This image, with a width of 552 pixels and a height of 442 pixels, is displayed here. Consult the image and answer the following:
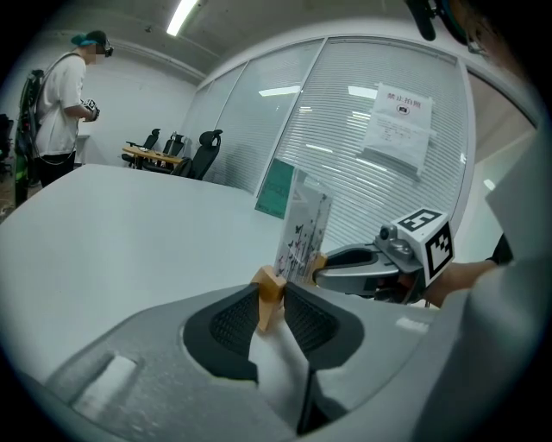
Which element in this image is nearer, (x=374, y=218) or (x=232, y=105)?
(x=374, y=218)

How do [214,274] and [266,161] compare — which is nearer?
[214,274]

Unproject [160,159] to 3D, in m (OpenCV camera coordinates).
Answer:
(-1.289, -0.680, 1.108)

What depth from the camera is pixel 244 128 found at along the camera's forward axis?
107.3 cm

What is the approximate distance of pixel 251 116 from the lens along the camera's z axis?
101.9 cm

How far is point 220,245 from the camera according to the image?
268mm

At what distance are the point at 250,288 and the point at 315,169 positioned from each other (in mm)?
742

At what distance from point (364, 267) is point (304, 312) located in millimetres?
108

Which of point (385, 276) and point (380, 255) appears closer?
point (385, 276)

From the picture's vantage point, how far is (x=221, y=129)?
4.323ft

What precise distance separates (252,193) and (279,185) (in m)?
0.46

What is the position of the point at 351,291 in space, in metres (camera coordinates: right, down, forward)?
(0.093, 0.088, 0.134)

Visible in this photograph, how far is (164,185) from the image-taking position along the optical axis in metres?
0.44

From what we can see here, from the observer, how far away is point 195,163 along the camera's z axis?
1.06m

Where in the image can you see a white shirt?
(59, 104)

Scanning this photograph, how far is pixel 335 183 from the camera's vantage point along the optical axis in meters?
0.65

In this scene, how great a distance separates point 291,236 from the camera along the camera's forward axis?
0.11 metres

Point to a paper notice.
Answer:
(402,125)

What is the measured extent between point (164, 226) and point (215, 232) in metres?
0.12
